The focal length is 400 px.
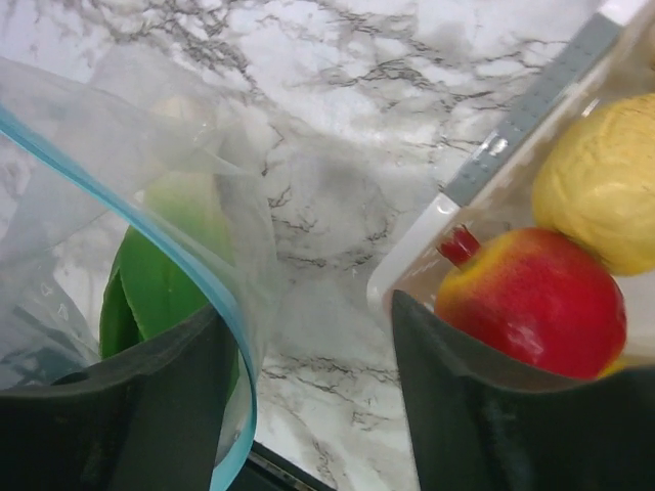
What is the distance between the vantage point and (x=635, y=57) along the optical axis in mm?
186

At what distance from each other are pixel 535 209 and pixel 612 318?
2.31 inches

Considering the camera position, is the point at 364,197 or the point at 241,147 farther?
the point at 241,147

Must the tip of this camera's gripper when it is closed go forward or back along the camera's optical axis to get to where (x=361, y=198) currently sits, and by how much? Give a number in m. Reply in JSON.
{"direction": "forward", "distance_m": 0.122}

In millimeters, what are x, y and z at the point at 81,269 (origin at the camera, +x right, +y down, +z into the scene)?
(-261, 23, 417)

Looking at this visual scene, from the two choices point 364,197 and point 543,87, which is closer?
point 543,87

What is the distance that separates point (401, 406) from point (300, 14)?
0.914 feet

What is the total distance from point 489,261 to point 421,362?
0.082 meters

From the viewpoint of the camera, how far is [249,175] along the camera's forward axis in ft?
1.007

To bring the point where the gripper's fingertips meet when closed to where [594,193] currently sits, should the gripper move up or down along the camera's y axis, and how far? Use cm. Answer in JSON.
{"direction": "up", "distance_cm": 4.0}

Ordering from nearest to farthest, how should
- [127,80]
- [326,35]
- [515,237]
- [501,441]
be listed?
[501,441] < [515,237] < [326,35] < [127,80]

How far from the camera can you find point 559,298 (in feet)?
0.476

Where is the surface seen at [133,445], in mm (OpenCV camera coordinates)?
(-33, 33, 67)

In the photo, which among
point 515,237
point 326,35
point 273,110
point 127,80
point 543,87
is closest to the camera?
point 543,87

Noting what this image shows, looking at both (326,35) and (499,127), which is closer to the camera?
(499,127)

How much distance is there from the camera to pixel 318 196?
28.5 cm

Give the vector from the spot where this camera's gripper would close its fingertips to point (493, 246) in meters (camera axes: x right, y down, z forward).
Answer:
(0.075, -0.020, 0.021)

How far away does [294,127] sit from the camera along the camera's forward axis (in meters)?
0.286

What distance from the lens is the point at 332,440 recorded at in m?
0.307

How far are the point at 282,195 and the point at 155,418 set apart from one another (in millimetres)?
233

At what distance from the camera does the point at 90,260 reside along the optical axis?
408mm

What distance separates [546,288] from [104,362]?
142 millimetres

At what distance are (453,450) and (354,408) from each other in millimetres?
236

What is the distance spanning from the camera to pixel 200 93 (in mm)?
319

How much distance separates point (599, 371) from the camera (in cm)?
15.1

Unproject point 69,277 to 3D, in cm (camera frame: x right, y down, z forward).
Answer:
(-28.2, 3.2, 42.9)

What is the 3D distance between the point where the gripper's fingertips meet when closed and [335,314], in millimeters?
145
